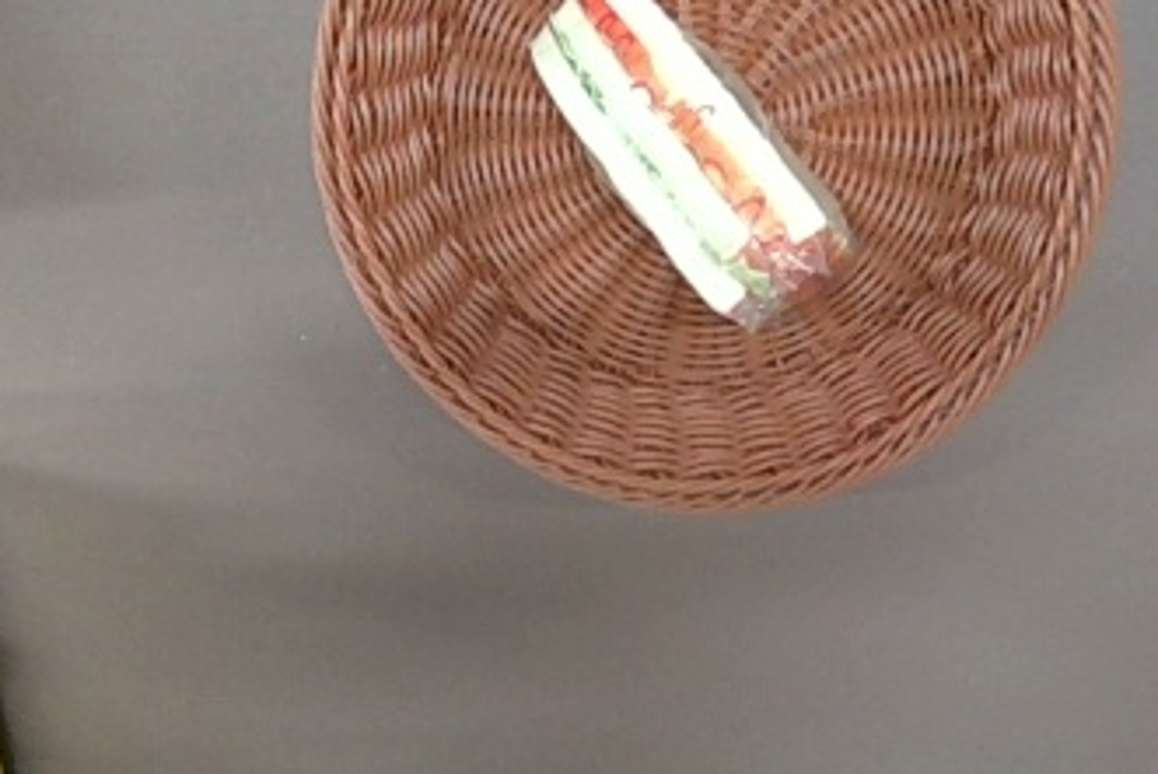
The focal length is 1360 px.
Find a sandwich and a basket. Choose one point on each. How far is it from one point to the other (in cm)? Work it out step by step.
Sandwich: at (687, 145), depth ≈ 45.6 cm
Basket: at (446, 309), depth ≈ 54.0 cm
Offset across the image ≈ 10.2 cm
Depth offset = 54.0 − 45.6 = 8.4 cm
Total distance = √(offset across the image² + depth offset²) = √(10.2² + 8.4²) = 13.2 cm
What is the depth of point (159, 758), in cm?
66.1
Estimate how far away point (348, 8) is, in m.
0.484
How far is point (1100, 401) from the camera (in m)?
0.578
